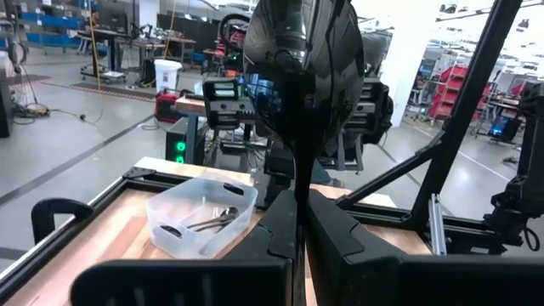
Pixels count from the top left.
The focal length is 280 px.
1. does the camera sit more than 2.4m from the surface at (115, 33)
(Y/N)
Y
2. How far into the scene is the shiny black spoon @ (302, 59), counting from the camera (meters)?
About 0.09m
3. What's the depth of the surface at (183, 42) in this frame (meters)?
About 4.85m
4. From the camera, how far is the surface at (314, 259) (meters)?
About 0.08m
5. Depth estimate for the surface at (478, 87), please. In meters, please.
About 0.57m
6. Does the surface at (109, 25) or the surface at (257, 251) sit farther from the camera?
The surface at (109, 25)
